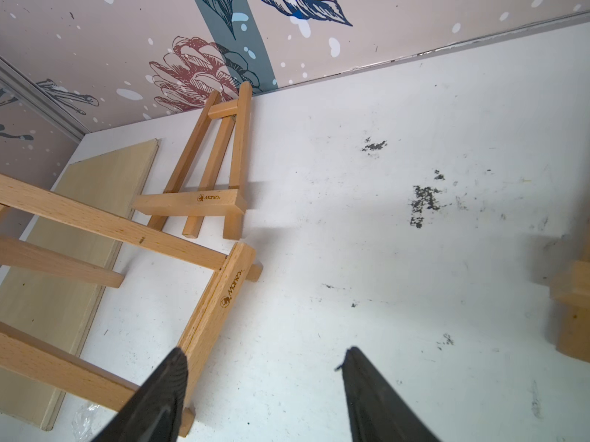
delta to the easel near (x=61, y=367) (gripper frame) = Left 0.153 metres, then down 0.088 metres, then forward 0.055 metres.
